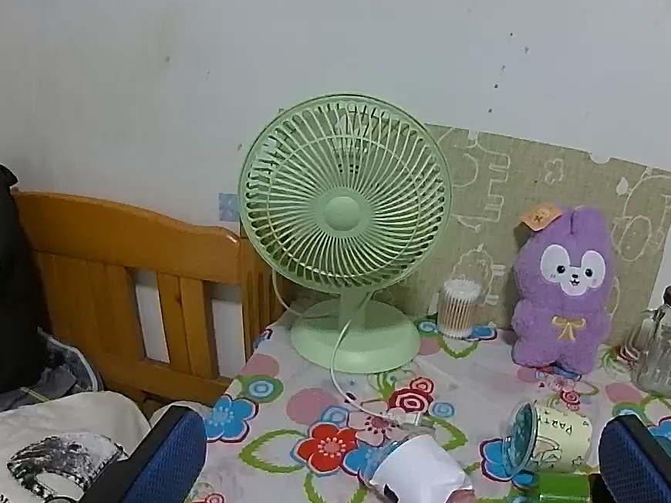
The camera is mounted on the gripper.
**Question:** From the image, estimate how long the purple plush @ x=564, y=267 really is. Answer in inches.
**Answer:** 8.2 in

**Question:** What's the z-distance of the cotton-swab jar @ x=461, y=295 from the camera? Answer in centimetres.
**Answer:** 65.8 cm

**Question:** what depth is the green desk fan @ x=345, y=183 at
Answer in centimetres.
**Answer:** 44.6 cm

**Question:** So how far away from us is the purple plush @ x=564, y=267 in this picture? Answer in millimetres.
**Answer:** 594 mm

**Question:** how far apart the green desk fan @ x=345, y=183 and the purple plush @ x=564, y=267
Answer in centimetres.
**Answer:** 31.4 cm

